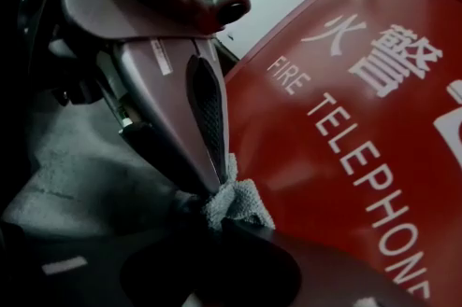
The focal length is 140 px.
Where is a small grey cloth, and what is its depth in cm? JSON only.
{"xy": [238, 202], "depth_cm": 8.8}
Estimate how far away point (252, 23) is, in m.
0.273
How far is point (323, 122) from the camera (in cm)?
7.1
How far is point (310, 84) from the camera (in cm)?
8.1
